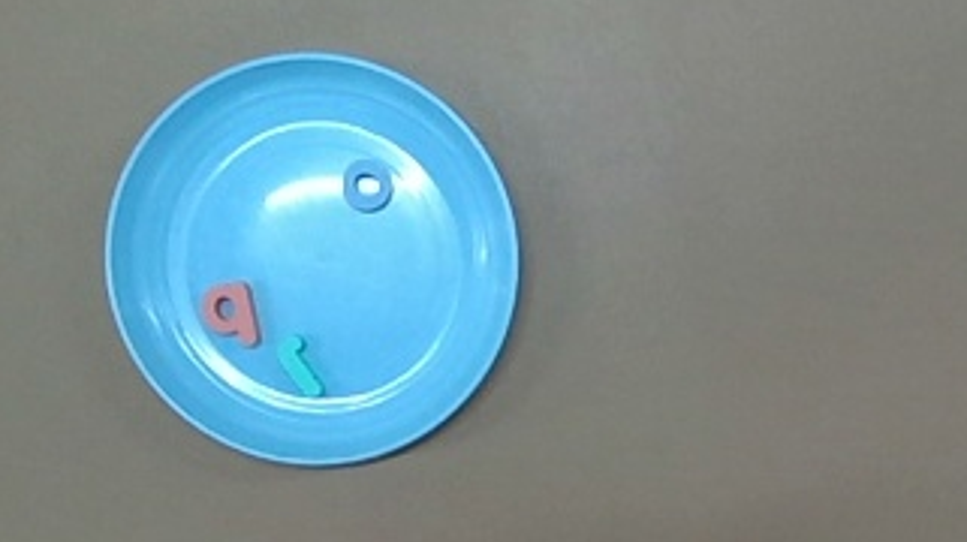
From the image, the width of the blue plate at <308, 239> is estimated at 19.7 cm.
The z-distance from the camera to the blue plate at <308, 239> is 57.9 cm.
